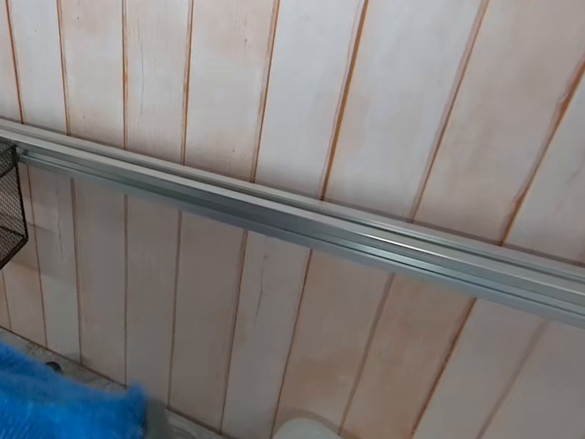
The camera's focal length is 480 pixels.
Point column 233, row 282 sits 22.2 inches from the camera.
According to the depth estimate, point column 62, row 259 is 23.8 inches from the camera.
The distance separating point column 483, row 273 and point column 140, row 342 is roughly 16.4 inches.
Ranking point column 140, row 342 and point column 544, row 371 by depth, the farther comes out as point column 140, row 342.
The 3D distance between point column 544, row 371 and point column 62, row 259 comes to 20.6 inches.
